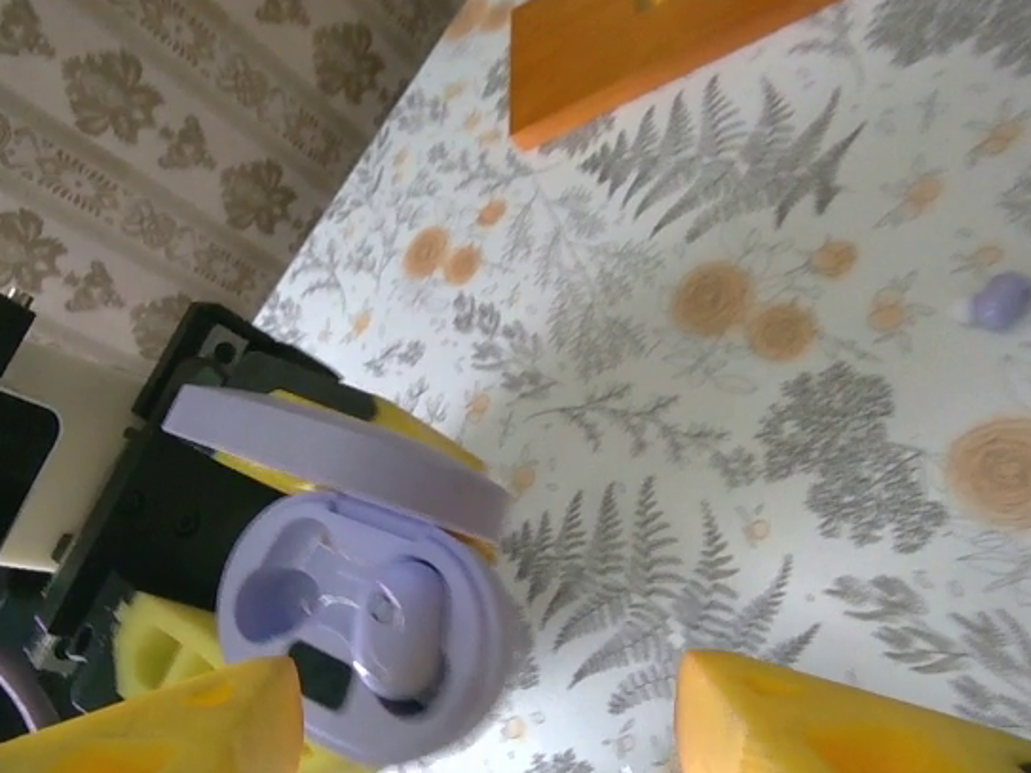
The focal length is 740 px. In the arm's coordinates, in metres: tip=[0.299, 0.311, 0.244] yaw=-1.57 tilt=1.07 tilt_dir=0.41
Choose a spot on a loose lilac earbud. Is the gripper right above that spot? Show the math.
Loose lilac earbud: pixel (1001, 297)
Where the gripper would land: (872, 759)
Error right in the image ≈ 0.086 m
Error up in the image ≈ 0.155 m
Image right, in the arm's axes = (cos(yaw), sin(yaw)) = (cos(-1.57), sin(-1.57)) = (0.001, -1.000)
Image up, in the arm's axes = (-sin(yaw), cos(yaw)) = (1.000, 0.001)
Move = error right · image right + error up · image up = 0.086 · (0.001, -1.000) + 0.155 · (1.000, 0.001) = (0.155, -0.086) m
New position = tip + move = (0.299, 0.311) + (0.155, -0.086) = (0.454, 0.225) m
Distance to move = √(0.155² + (-0.086)²) = 0.177 m
Lined up (within 0.02 m)? 0.177 ≥ 0.02, so no
